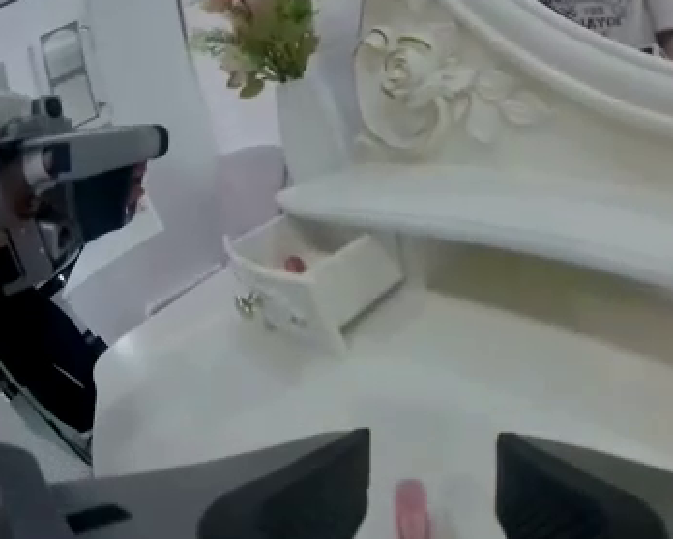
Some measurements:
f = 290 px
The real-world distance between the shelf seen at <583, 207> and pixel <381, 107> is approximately 0.239 m.
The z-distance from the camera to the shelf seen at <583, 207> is 0.141 m.
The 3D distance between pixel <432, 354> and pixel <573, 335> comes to 0.108 m.
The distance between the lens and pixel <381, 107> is 0.302 m.
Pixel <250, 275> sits 0.233 m from the camera.
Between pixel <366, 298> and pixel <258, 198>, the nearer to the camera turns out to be pixel <366, 298>.
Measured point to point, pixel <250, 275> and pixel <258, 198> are 0.482 m apart.
